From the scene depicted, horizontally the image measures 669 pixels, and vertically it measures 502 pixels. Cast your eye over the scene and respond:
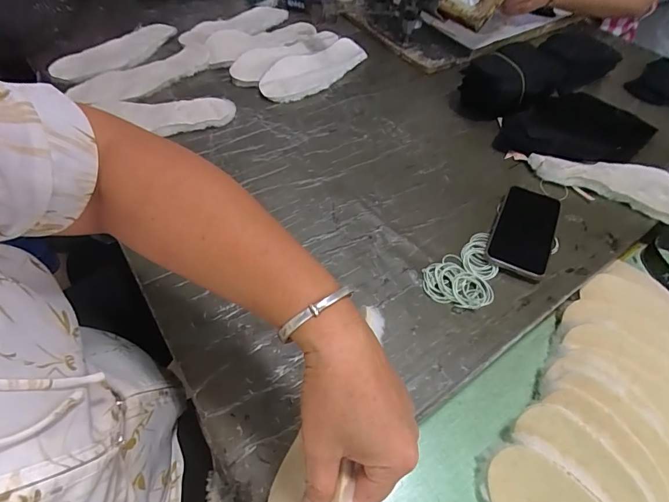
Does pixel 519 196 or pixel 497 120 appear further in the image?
pixel 497 120

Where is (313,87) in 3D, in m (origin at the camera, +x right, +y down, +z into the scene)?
(-0.039, -0.308, 0.731)

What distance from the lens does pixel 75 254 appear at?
54.3 centimetres

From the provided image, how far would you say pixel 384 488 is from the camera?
0.753 ft

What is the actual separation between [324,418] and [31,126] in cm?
23.6

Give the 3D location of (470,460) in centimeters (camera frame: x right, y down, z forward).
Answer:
(14.3, 22.1, 41.0)

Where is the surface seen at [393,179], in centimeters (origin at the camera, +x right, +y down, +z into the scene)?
(9.2, -11.1, 60.6)

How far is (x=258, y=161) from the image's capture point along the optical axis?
0.612 metres

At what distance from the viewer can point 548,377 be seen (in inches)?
17.15

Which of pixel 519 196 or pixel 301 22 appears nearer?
pixel 519 196

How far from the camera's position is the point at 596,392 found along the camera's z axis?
0.395 m

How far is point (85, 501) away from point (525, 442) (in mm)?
372

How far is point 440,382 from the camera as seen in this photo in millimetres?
404

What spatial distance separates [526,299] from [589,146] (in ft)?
1.067

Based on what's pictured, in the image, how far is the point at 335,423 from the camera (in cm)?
22.3

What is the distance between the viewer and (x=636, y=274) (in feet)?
1.816

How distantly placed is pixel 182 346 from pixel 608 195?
0.641 metres

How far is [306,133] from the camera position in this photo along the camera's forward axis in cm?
66.2

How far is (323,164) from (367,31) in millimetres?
511

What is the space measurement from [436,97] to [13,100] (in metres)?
0.708

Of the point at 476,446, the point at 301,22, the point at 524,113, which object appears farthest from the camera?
the point at 301,22

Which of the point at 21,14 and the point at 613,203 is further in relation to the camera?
the point at 21,14

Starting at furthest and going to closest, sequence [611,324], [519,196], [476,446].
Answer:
[519,196]
[611,324]
[476,446]
